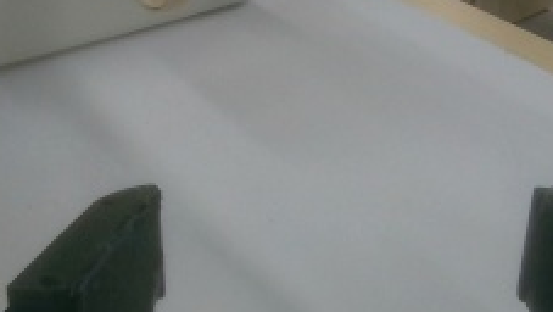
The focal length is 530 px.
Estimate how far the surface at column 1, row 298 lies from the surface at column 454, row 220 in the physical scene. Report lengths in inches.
about 8.5 inches
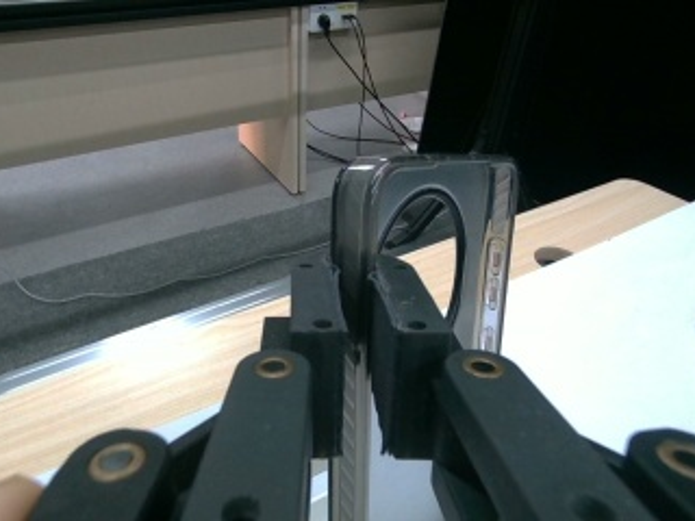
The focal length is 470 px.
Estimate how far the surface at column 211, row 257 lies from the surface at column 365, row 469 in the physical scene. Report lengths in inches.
about 58.5 inches
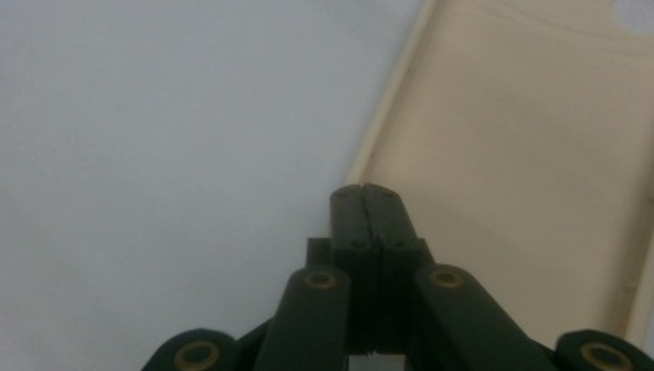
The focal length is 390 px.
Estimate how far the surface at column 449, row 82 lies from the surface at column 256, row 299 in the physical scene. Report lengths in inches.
about 3.7 inches
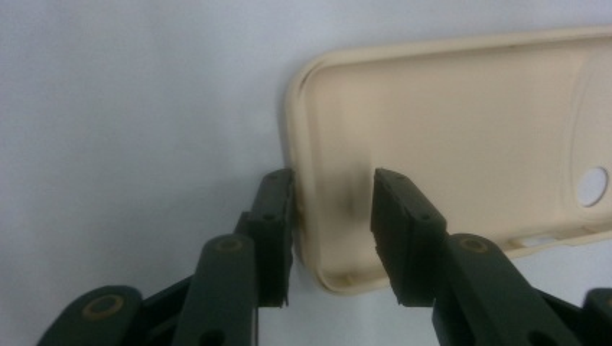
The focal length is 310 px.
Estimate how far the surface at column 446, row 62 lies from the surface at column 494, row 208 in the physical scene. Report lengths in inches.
about 2.5 inches
